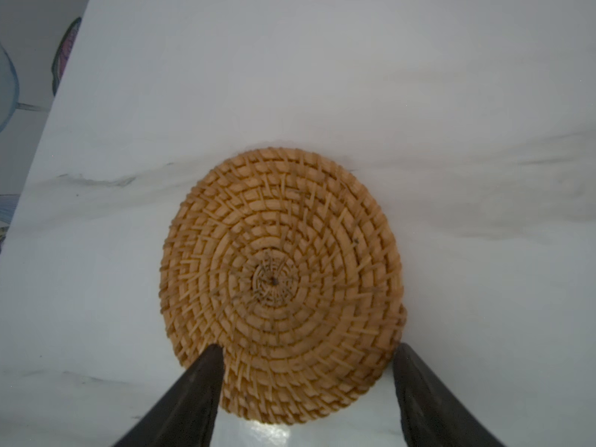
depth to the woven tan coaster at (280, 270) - 10.2cm
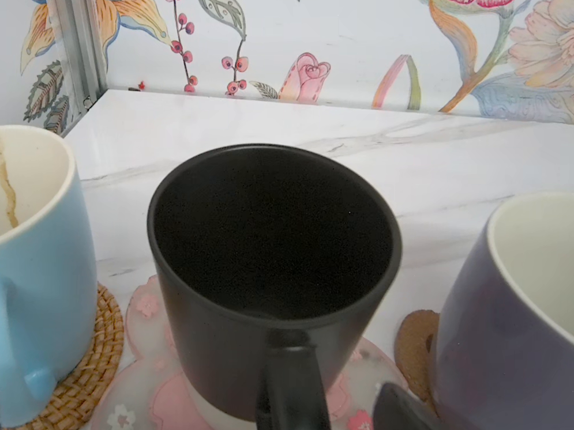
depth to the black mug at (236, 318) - 10.5cm
